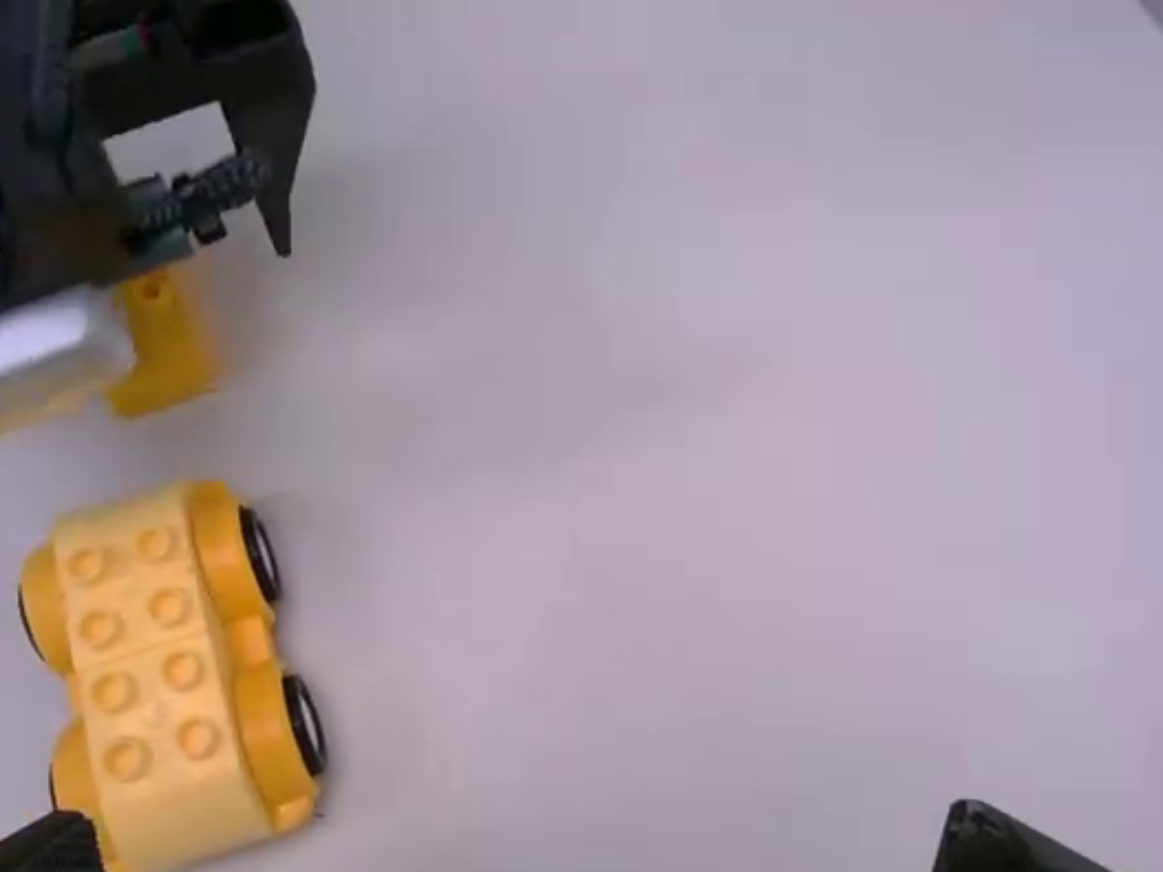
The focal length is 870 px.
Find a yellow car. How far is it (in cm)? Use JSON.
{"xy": [190, 751], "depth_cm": 19.0}
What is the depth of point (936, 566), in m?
0.259
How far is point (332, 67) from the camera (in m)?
0.312
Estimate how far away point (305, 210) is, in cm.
29.0
